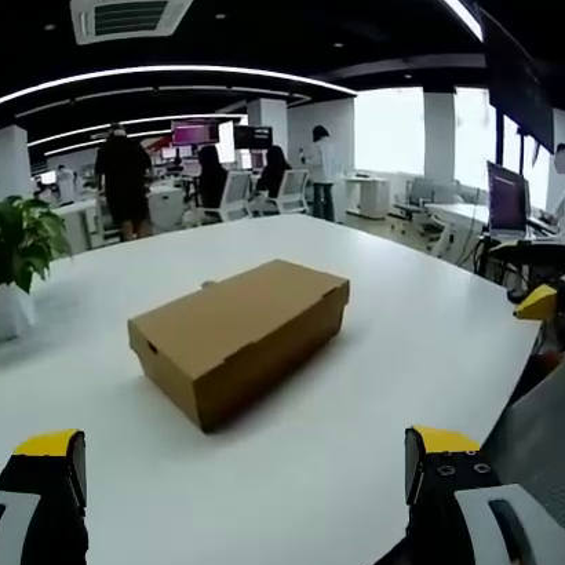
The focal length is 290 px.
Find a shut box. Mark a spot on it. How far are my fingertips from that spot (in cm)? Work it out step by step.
Where the fingertips would meet: pixel (241, 417), depth ~ 12.4 cm
Shut box: pixel (240, 338), depth ~ 32.1 cm
Forward = object depth - fingertip depth = 32.1 - 12.4 = 19.7 cm
Right of the fingertips ~ -0.5 cm
Down from the fingertips ~ -1.4 cm
Distance = sqrt(forward**2 + right**2 + down**2) = sqrt(19.7**2 + (-0.5)**2 + (-1.4)**2) = 19.8 cm
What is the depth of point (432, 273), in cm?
68.2
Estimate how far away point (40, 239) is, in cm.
50.2
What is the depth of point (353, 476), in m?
0.248
